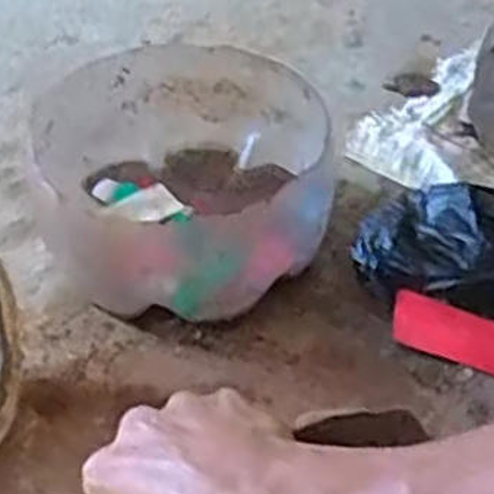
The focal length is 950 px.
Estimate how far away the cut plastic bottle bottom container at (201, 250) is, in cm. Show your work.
Edges: (32, 179), (336, 179)
Actual size ≈ 25.4 cm
Apparent size = 336 − 32 = 304 px
Depth = focal length × actual size / apparent size = 950 × 25.4 / 304 = 79.4 cm
